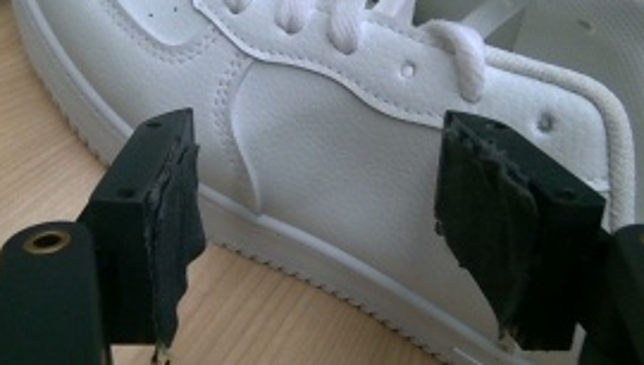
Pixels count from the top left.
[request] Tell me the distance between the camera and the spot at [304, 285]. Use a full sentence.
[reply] The z-distance from the camera to the spot at [304, 285] is 18.3 centimeters.
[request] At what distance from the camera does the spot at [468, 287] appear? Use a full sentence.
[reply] The spot at [468, 287] has a depth from the camera of 13.8 centimeters.
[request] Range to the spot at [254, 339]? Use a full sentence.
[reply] The picture puts the spot at [254, 339] at a depth of 16.9 centimeters.
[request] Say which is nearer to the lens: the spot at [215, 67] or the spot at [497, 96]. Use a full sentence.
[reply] Between the spot at [215, 67] and the spot at [497, 96], the one that comes first in depth is the spot at [497, 96].
